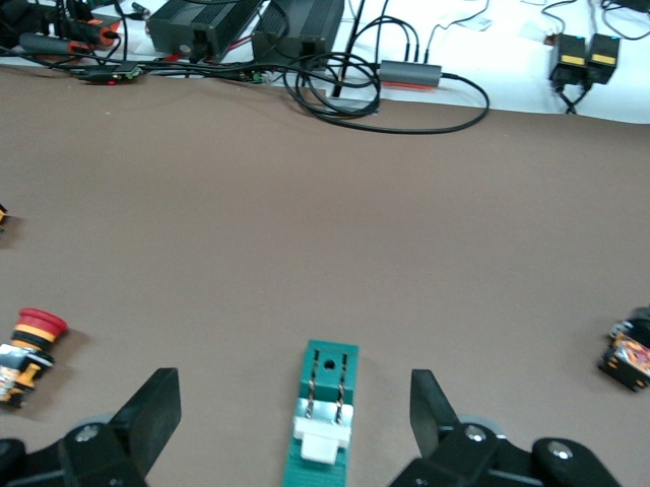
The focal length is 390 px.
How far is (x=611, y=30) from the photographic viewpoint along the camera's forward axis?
0.738 meters

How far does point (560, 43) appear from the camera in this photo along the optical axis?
2.132 ft

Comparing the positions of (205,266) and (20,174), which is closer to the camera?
(205,266)

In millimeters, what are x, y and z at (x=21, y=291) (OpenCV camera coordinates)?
(-303, 43, 386)

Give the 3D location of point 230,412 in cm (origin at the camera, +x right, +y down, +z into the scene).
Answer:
(-8.0, 13.4, 31.9)

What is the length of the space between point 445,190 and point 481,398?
244 mm

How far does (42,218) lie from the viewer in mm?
444

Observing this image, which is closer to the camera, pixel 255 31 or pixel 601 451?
pixel 601 451

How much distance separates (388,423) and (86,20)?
0.804 meters

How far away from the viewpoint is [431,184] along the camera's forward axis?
478 millimetres

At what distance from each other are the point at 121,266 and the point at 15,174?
0.225 m

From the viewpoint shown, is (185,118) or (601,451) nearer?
(601,451)

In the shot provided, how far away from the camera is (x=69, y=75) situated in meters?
0.624

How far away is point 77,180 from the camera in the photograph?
482mm

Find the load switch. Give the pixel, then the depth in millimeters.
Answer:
(325,405), 290 millimeters

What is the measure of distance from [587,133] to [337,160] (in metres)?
0.350

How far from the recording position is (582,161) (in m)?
0.502

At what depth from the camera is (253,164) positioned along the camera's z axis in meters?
0.498
